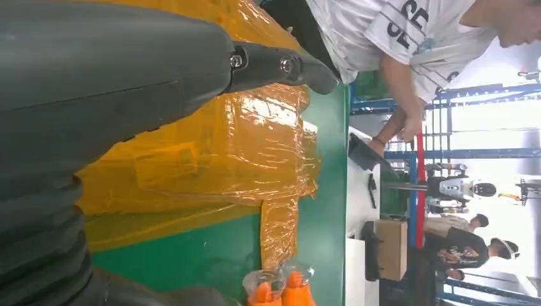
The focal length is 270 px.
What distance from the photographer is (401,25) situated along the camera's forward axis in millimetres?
774

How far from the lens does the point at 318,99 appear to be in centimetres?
63.8

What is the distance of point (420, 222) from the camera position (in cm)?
189.7

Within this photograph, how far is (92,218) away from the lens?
233 mm

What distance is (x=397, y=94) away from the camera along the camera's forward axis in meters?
0.897

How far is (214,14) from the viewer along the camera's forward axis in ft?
1.225

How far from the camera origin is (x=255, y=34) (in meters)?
0.436

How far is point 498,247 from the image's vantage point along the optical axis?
6.935 ft
